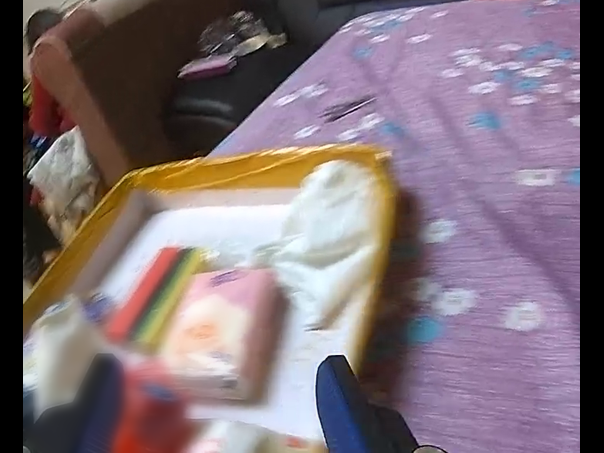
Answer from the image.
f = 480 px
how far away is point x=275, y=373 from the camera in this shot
~0.244 m.
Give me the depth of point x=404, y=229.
~0.304 m.
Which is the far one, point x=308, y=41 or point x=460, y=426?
Point x=308, y=41.
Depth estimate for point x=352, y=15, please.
~1.436 m.
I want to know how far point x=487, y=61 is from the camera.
~0.448 m.
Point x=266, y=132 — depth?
~0.470 m.
